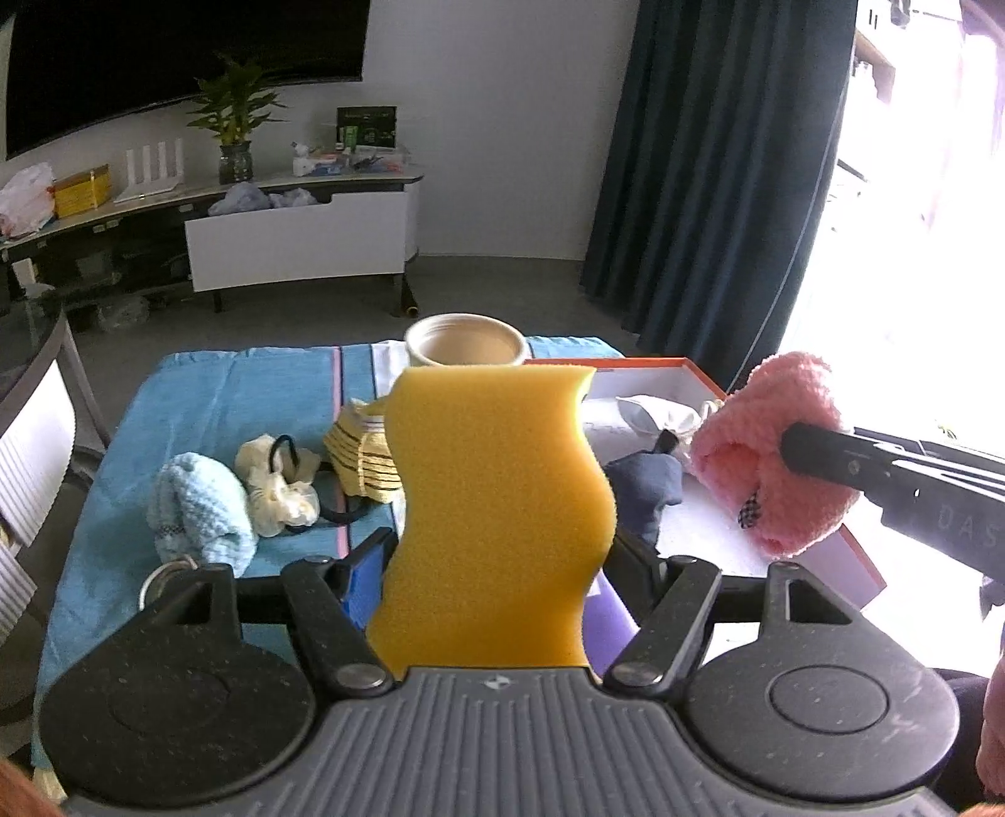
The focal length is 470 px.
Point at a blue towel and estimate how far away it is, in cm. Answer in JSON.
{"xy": [196, 511], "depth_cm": 22.9}
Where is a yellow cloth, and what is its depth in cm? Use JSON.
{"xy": [357, 444], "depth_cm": 30.2}
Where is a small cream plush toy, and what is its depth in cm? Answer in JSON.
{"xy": [281, 498], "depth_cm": 26.2}
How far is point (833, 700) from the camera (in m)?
0.04
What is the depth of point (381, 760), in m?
0.04
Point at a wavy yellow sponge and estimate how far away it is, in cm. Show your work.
Position in the image: (507, 534)
Endpoints: (406, 521), (614, 521)
Span in pixels = 614 − 406 = 208 px
True span ≈ 5.8 cm
Distance from the camera = focal length × true span / span in pixels = 470 × 5.8 / 208 = 13.1 cm
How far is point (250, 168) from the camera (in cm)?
101.4
